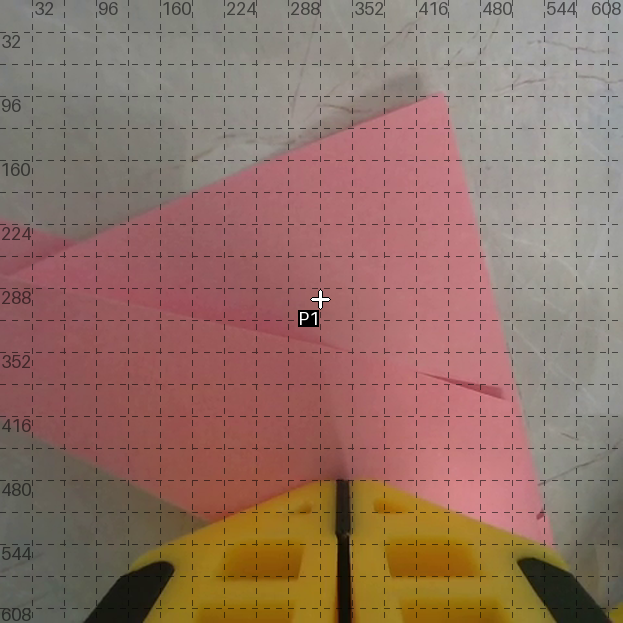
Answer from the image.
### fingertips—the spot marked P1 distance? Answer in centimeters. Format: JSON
{"result_cm": 3.9}

